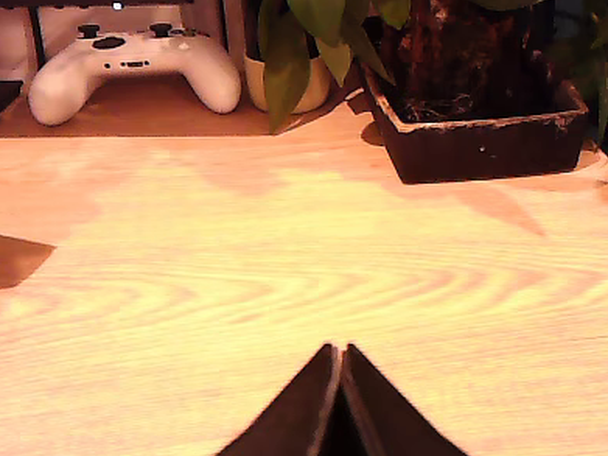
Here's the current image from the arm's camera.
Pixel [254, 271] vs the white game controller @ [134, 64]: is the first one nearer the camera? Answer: yep
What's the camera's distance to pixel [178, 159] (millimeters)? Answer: 493
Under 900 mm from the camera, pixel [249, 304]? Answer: yep
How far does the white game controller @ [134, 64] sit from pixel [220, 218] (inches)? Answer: 7.7
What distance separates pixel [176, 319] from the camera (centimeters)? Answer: 34.8
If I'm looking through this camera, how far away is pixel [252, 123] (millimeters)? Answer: 538
